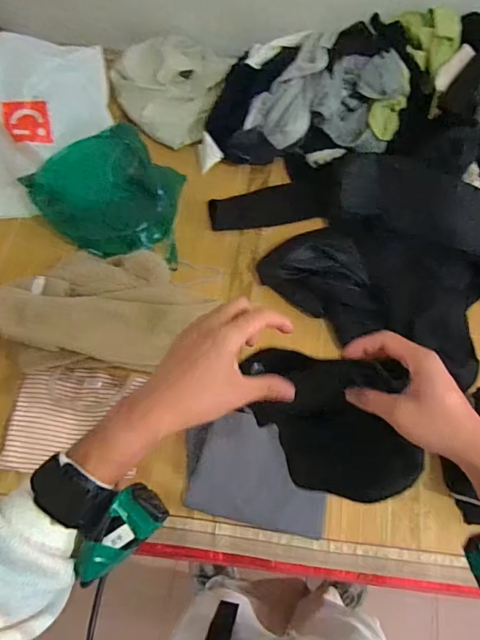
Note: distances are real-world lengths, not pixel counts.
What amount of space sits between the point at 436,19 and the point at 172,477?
1.347 metres

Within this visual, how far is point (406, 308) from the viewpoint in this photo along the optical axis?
40.80 inches

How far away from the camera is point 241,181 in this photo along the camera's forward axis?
52.44 inches

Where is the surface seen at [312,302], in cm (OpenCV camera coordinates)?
(19.4, -4.6, 115.3)

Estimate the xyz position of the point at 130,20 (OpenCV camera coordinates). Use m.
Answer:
(-0.360, -1.017, 1.575)

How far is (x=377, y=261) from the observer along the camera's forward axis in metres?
1.068

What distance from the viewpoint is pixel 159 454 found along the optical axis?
100.2 cm

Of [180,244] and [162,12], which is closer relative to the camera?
[180,244]

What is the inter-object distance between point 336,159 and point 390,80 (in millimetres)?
245

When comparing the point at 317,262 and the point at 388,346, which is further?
the point at 317,262

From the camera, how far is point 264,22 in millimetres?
1551

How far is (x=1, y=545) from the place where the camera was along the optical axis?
1.036 feet

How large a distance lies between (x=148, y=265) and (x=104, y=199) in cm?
28.2

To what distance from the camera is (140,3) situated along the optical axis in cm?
155.3

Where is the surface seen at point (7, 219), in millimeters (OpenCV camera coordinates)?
(-634, -277, 1317)

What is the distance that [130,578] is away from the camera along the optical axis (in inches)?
52.45

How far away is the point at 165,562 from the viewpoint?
1366 mm

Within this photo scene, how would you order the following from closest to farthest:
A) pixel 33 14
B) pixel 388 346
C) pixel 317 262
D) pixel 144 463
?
pixel 388 346, pixel 144 463, pixel 317 262, pixel 33 14

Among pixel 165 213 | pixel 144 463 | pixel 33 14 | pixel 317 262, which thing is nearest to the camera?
pixel 144 463

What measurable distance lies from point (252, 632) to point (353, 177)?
1029mm

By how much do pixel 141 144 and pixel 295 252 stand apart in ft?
1.746

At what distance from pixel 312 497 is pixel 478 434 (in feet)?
2.209

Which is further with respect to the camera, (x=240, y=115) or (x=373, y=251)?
(x=240, y=115)
